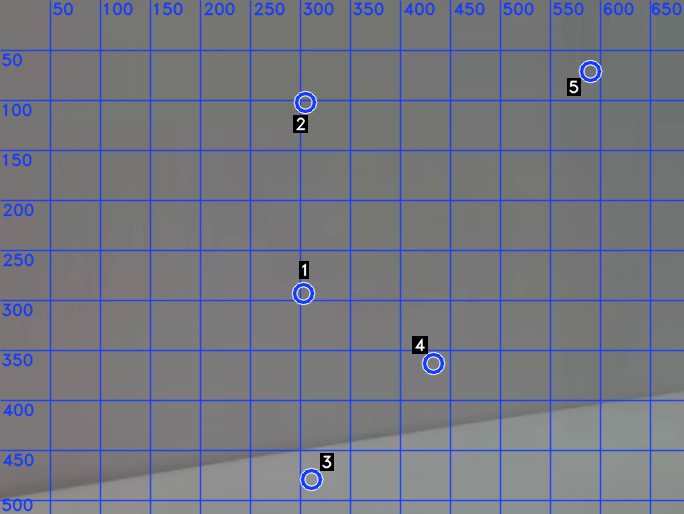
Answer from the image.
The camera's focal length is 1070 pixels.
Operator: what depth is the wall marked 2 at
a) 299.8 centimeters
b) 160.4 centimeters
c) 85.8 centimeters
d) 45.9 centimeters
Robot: d) 45.9 centimeters
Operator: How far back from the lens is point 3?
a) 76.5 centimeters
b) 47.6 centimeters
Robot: b) 47.6 centimeters
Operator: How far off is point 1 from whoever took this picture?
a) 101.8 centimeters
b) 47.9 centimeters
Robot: b) 47.9 centimeters
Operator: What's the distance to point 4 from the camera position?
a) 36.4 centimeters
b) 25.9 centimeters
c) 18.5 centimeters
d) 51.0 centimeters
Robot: d) 51.0 centimeters
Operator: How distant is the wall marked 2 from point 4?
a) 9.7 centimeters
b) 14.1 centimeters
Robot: b) 14.1 centimeters
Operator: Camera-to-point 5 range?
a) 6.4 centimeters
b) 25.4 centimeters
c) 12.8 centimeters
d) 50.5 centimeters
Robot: d) 50.5 centimeters
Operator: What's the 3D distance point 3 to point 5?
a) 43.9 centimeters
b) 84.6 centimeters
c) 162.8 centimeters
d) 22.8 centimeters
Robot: d) 22.8 centimeters
